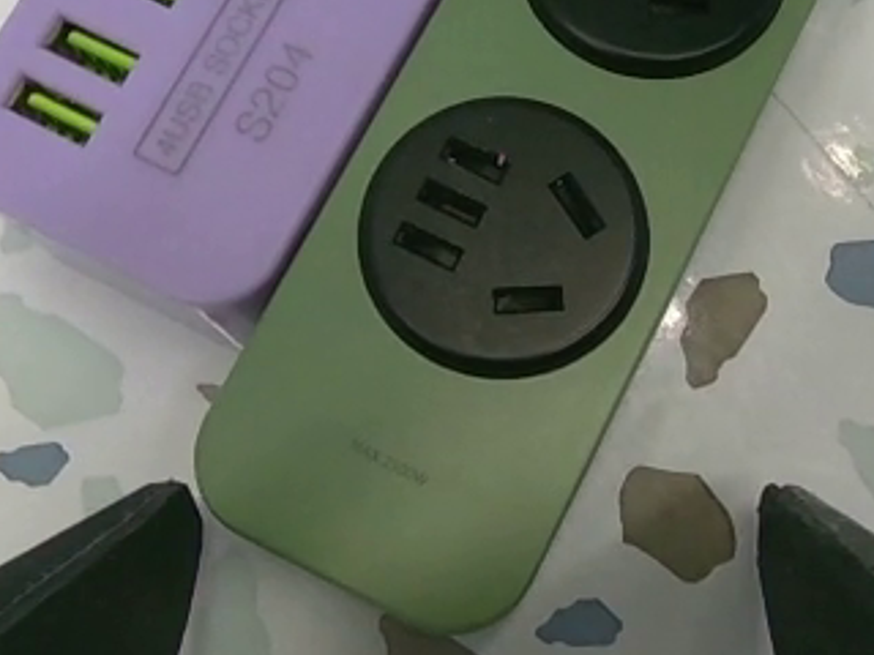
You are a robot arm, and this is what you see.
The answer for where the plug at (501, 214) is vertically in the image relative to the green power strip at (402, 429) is up.
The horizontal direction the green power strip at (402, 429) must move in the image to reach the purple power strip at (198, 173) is left.
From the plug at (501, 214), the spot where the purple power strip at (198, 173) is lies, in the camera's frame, 0.039 m to the left, 0.005 m up and 0.002 m forward.
